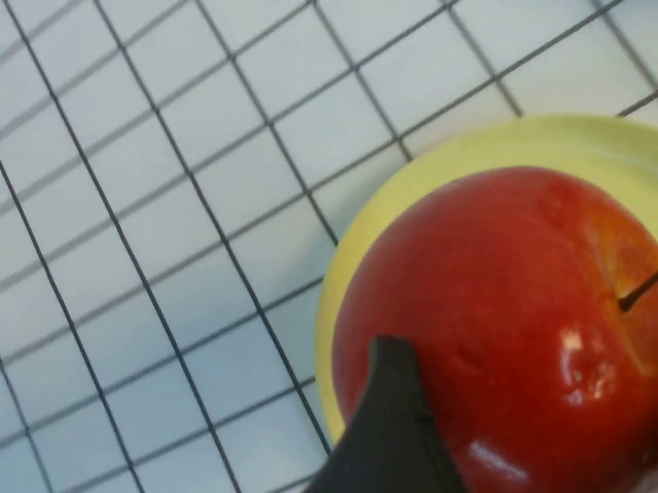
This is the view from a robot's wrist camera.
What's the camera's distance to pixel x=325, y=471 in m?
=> 0.07
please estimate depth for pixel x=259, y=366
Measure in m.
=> 0.30
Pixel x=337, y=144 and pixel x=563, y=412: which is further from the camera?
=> pixel x=337, y=144
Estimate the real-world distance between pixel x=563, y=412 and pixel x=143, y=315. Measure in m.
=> 0.26
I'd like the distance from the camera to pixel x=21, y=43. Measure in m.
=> 0.36
